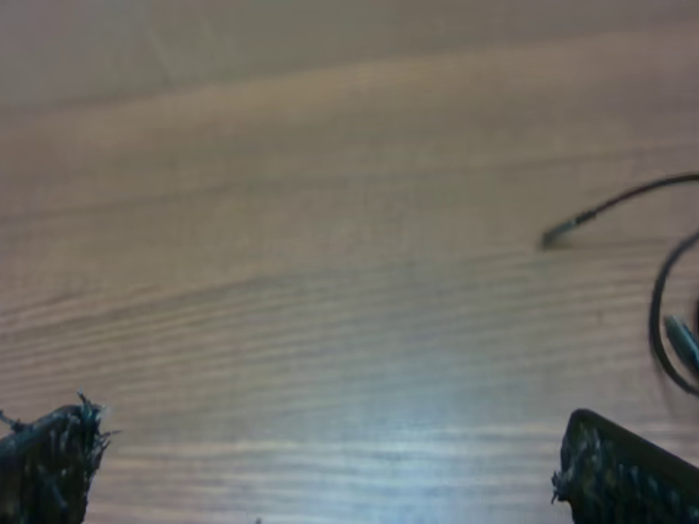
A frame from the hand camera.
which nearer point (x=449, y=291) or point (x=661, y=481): Point (x=661, y=481).
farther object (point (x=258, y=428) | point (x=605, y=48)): Point (x=605, y=48).
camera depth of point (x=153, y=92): 19.7 inches.
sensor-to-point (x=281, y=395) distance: 11.6 inches.
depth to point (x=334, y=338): 12.3 inches.
